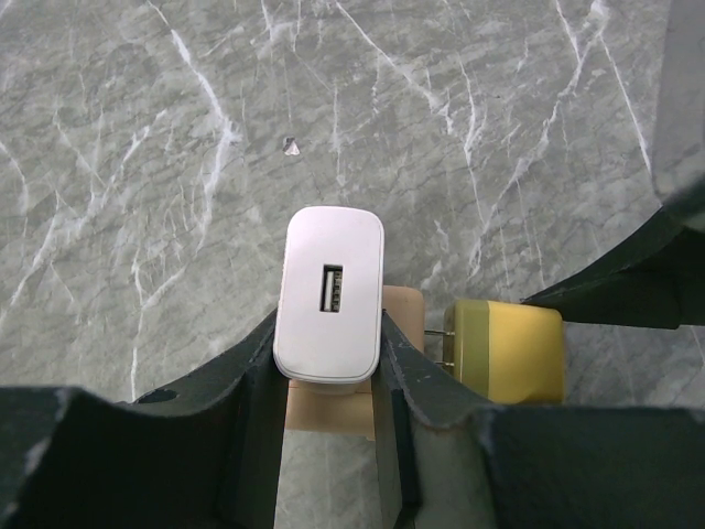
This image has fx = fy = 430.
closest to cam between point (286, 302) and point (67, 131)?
point (286, 302)
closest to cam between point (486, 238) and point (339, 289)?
point (339, 289)
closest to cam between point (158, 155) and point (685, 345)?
point (685, 345)
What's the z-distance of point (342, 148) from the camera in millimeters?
258 millimeters
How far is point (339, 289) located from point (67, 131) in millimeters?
245 millimeters
